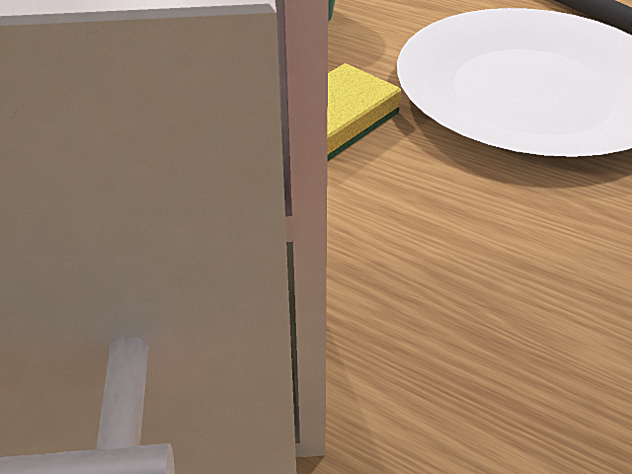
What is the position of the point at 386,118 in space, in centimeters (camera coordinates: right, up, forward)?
(6.2, 10.4, 66.8)

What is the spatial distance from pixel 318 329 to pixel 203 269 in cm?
21.3

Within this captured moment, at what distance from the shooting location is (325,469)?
0.42m

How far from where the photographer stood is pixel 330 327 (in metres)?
0.50

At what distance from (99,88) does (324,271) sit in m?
0.22

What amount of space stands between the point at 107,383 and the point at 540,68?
661mm

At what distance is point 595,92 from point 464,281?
28.2 cm

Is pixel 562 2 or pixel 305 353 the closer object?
pixel 305 353

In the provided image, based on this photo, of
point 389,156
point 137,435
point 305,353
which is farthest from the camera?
point 389,156

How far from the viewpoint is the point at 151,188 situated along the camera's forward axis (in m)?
0.13

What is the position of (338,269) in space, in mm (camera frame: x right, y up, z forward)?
(16, -23, 537)

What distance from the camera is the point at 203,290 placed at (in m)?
0.15

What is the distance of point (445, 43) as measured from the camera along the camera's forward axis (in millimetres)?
746

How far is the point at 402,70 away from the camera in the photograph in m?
0.69

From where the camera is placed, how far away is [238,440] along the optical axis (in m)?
0.19

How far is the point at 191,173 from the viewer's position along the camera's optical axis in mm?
129

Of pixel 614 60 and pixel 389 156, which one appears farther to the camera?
pixel 614 60
